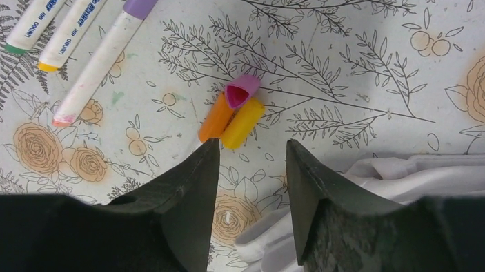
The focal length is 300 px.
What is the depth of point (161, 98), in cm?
18.2
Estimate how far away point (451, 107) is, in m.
0.152
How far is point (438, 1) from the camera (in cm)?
14.1
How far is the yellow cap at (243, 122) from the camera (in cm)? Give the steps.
True size ≈ 3.3 cm
Opposite edges: (226, 147), (259, 101)
Apparent size = √((259 - 226)² + (147 - 101)²) = 57 px
Depth = focal length × true size / apparent size = 300 × 3.3 / 57 = 17.4 cm
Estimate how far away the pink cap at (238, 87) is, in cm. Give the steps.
True size ≈ 1.1 cm
Opposite edges: (232, 81), (249, 98)
Apparent size = √((249 - 232)² + (98 - 81)²) = 24 px
Depth = focal length × true size / apparent size = 300 × 1.1 / 24 = 13.8 cm
